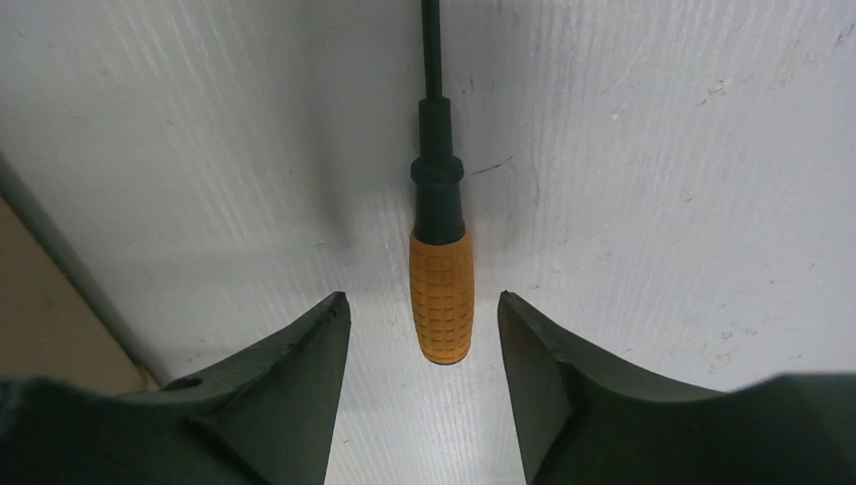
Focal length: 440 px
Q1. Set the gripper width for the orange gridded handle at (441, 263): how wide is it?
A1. Just about 2.1 centimetres.

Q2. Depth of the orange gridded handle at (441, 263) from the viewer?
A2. Maybe 13.7 centimetres.

